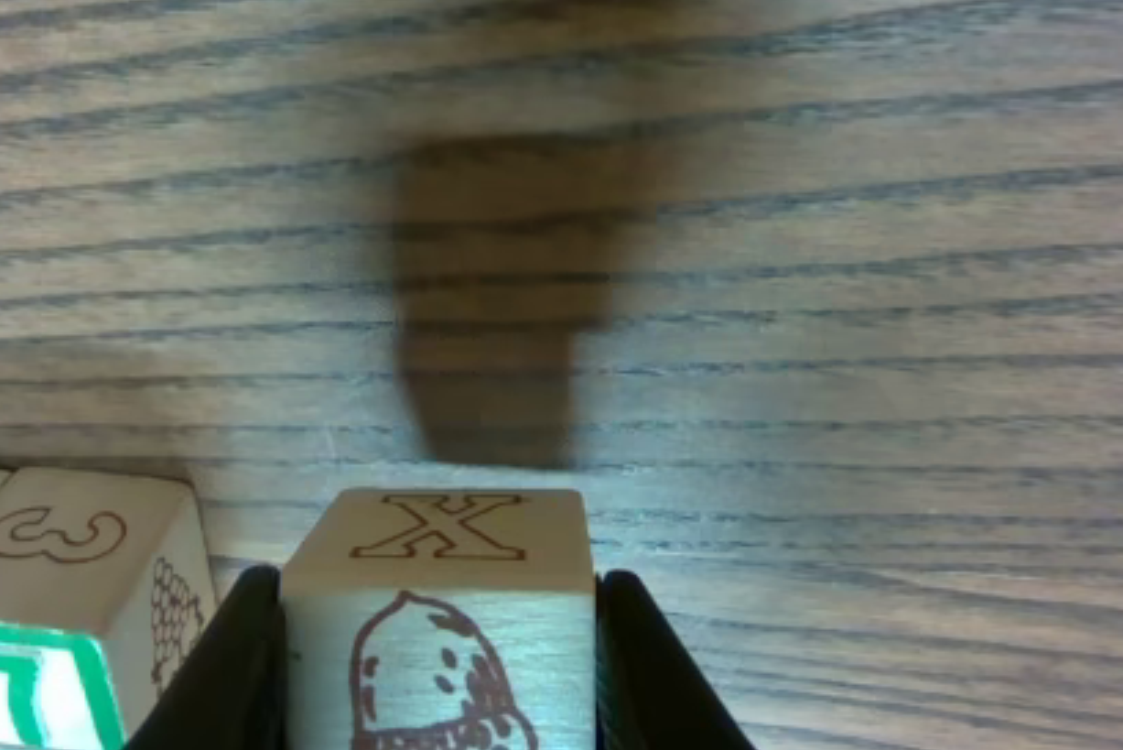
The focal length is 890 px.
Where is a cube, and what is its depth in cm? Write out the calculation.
Location: (440, 578)
Endpoints: (289, 641), (594, 641)
Size in pixels = 594 - 289 = 305 px
Actual size: about 2.8 cm
Distance = focal length * actual size / size in pixels = 890 * 2.8 / 305 = 8.2 cm
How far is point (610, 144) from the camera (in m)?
0.104
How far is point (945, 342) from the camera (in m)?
0.110
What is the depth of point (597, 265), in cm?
11.1
